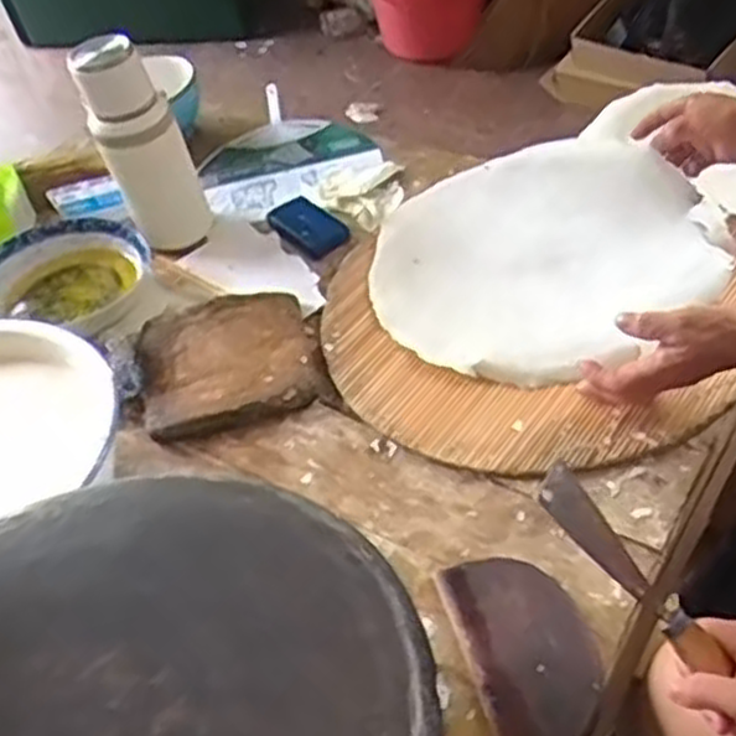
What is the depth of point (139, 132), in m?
0.945
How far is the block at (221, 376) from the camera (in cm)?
87.0
